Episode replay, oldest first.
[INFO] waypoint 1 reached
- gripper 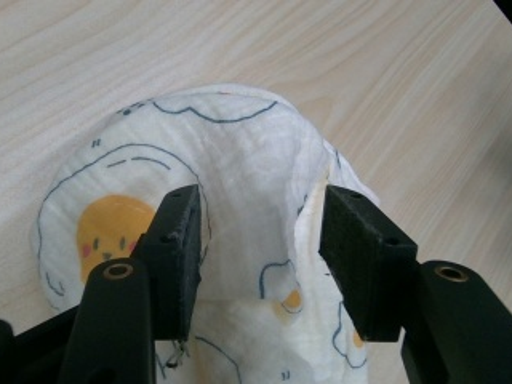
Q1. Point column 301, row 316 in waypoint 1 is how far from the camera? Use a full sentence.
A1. The depth of point column 301, row 316 in waypoint 1 is 0.160 meters.

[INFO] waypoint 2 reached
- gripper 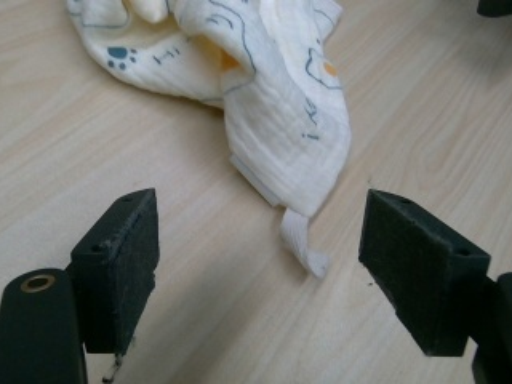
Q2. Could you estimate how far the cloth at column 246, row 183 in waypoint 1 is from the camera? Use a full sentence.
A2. From where the picture was taken, the cloth at column 246, row 183 in waypoint 1 is about 0.116 meters away.

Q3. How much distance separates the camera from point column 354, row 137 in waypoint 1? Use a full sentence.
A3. The range from the camera to point column 354, row 137 in waypoint 1 is 0.215 meters.

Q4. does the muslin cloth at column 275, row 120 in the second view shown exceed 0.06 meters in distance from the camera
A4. Yes

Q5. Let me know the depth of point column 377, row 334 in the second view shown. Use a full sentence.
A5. The estimated depth of point column 377, row 334 in the second view shown from the camera is 0.147 meters.

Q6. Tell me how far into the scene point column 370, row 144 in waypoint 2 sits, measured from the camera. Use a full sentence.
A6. The range from the camera to point column 370, row 144 in waypoint 2 is 0.197 meters.

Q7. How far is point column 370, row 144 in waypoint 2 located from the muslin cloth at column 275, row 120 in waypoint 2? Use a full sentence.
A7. The distance of point column 370, row 144 in waypoint 2 from the muslin cloth at column 275, row 120 in waypoint 2 is about 0.080 meters.

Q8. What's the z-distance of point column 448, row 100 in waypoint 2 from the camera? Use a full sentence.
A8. The depth at point column 448, row 100 in waypoint 2 is 0.236 meters.

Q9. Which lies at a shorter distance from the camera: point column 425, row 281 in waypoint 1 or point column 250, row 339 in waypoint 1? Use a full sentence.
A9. Comparing how far point column 425, row 281 in waypoint 1 and point column 250, row 339 in waypoint 1 are from the camera, the nearer is point column 425, row 281 in waypoint 1.

